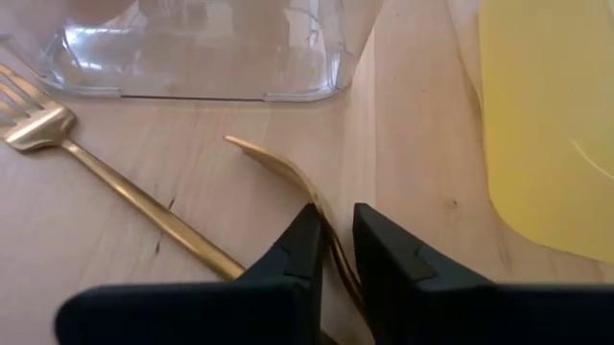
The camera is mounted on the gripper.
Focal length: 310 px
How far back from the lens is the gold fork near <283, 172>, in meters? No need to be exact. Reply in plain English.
In camera coordinates, the gold fork near <283, 172> has a depth of 0.12 m.
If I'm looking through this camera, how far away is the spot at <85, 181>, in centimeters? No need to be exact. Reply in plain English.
The z-distance from the camera to the spot at <85, 181> is 11 cm.
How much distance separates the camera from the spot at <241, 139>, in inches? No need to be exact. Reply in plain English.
The spot at <241, 139> appears at a camera distance of 5 in.
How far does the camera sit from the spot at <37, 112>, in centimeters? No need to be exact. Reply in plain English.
The distance from the camera to the spot at <37, 112> is 12 cm.
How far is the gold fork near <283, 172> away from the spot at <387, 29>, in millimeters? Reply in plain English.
The vector from the gold fork near <283, 172> to the spot at <387, 29> has a length of 106 mm.
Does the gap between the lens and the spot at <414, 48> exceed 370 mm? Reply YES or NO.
NO
